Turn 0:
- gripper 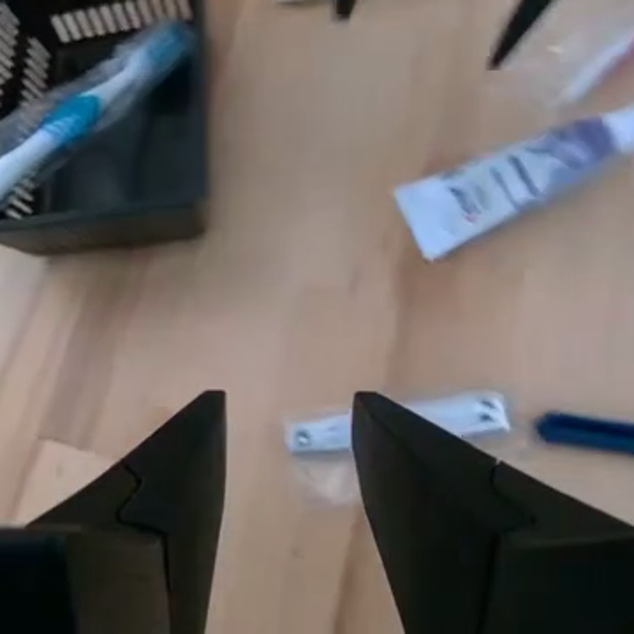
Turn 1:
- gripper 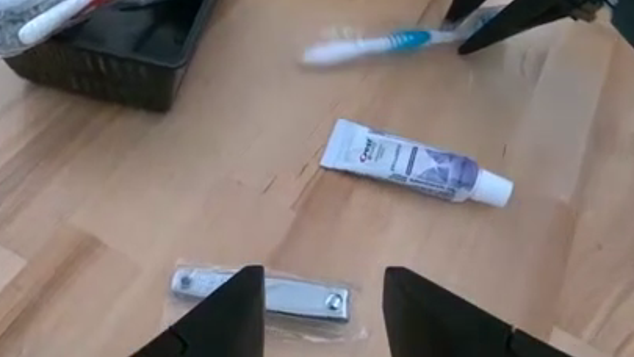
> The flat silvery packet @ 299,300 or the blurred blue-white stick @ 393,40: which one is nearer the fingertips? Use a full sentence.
Of the flat silvery packet @ 299,300 and the blurred blue-white stick @ 393,40, the fingers are closer to the flat silvery packet.
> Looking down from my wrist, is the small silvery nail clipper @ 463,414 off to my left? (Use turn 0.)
Nope.
